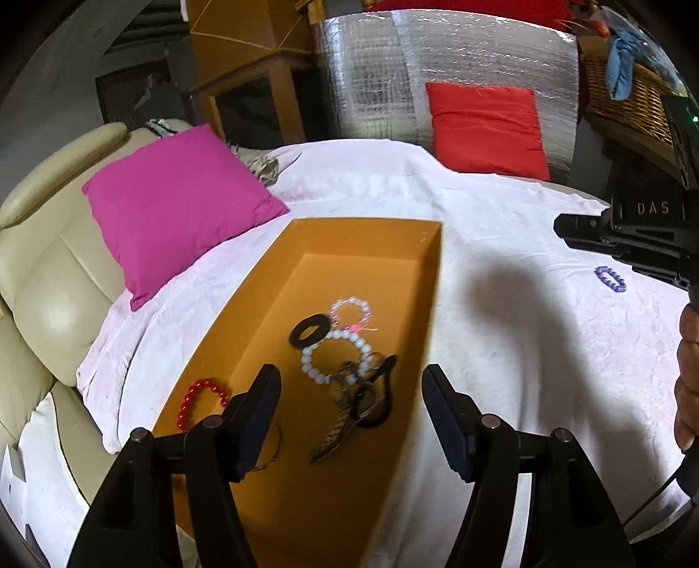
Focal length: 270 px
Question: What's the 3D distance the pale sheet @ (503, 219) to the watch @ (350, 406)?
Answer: 40.1 cm

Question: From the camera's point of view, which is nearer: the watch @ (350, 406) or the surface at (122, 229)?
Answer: the watch @ (350, 406)

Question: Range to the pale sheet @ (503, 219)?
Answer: 40.0 cm

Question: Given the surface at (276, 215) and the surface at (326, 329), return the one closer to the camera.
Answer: the surface at (326, 329)

